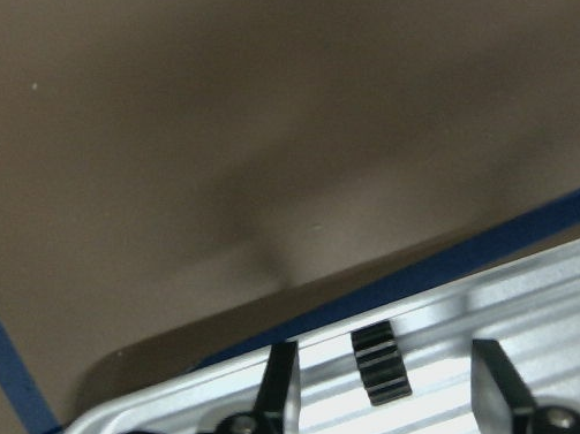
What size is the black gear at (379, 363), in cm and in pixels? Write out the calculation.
Physical size ≈ 2.1 cm
Opposite edges: (367, 327), (392, 399)
Apparent size = √((392 - 367)² + (399 - 327)²) = 76 px
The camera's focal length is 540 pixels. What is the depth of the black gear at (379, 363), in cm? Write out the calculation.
Depth = focal length · physical size / apparent size = 540 · 2.1 / 76 = 14.9 cm
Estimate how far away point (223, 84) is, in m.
0.159
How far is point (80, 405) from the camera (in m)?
0.169
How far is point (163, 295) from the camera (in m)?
0.166
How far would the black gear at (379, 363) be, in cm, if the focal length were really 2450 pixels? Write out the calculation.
Depth = focal length · physical size / apparent size = 2450 · 2.1 / 76 = 67.7 cm
